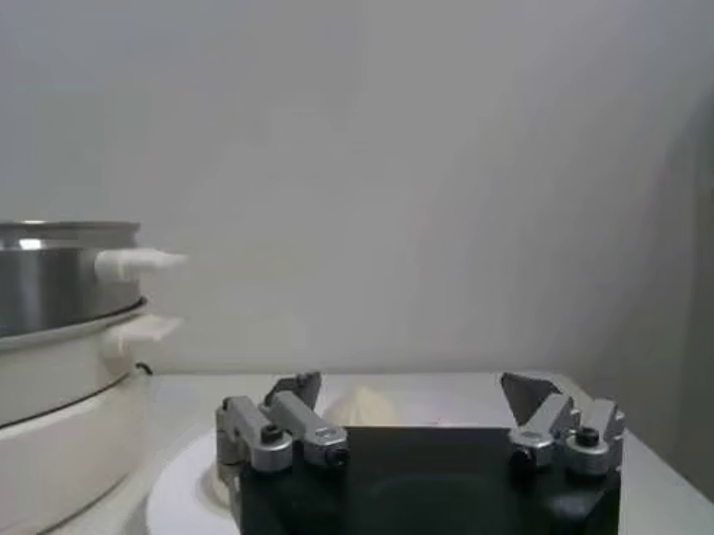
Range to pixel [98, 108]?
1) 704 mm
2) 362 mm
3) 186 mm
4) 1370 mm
1)
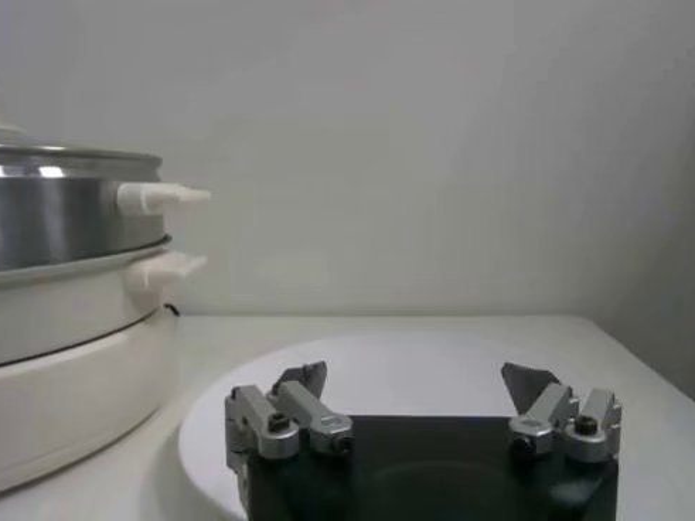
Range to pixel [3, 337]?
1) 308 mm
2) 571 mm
1)
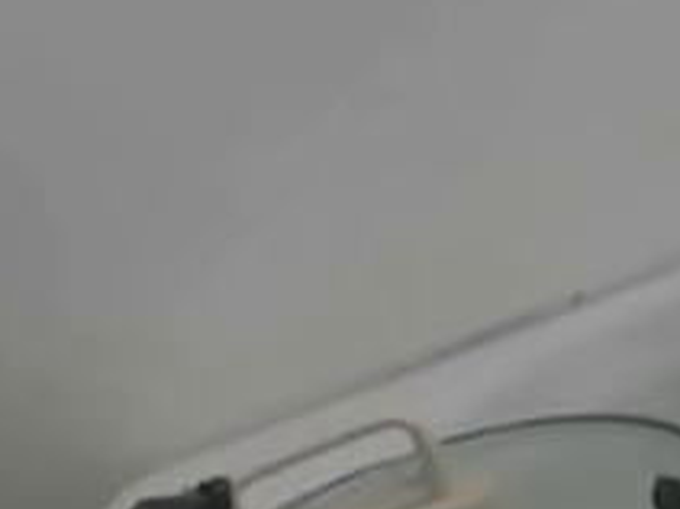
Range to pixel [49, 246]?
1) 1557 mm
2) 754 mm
2)
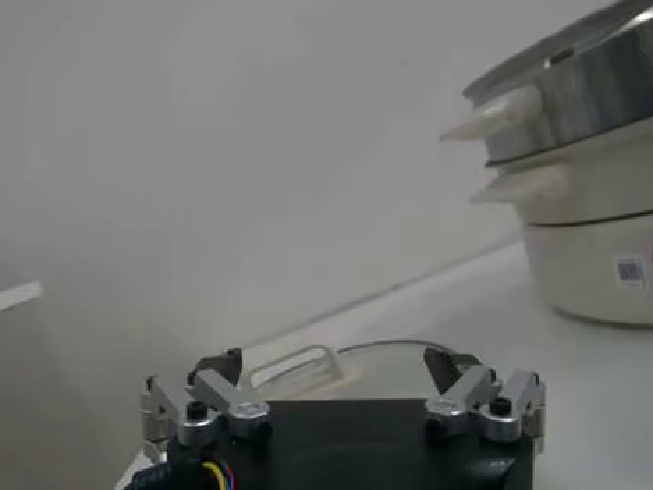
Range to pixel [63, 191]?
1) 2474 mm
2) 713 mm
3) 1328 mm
2)
